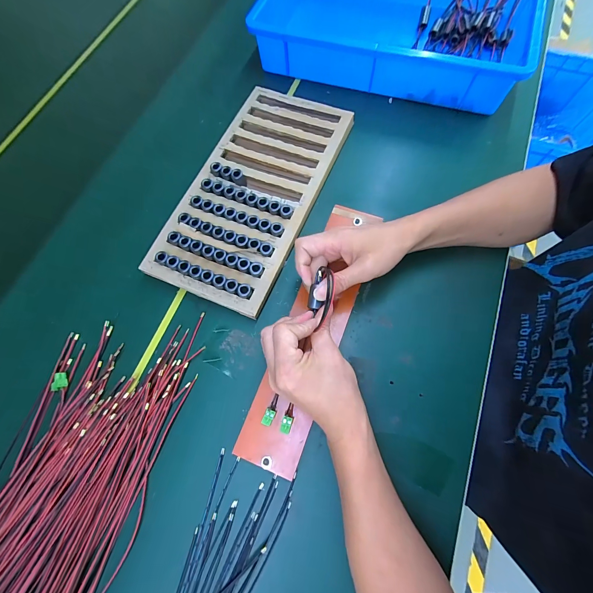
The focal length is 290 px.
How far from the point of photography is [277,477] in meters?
0.31

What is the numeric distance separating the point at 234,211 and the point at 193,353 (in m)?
0.20

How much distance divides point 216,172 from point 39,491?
43.0cm

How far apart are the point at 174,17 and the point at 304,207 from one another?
18.45 inches

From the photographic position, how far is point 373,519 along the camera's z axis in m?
0.25

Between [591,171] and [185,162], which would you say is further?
[185,162]

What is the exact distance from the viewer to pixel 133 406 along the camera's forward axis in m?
0.34

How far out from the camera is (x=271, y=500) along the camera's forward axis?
30.6 cm

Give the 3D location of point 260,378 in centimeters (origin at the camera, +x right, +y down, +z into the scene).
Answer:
(-4.4, 10.0, 35.5)

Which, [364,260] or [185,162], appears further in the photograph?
[185,162]

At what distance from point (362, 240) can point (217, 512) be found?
1.072ft

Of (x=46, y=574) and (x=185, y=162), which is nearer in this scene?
(x=46, y=574)

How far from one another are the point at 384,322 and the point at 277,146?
30.4 cm

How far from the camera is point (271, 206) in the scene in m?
0.39

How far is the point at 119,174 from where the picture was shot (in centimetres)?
46.9

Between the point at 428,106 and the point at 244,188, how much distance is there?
333 mm

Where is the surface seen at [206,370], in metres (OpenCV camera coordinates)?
(-0.111, 0.091, 0.358)

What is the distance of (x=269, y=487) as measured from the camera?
1.017 ft

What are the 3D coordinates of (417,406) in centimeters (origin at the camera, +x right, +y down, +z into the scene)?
(14.1, 12.8, 33.6)

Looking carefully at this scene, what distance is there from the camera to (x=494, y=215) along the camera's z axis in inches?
13.36

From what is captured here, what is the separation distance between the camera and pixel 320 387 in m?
0.27
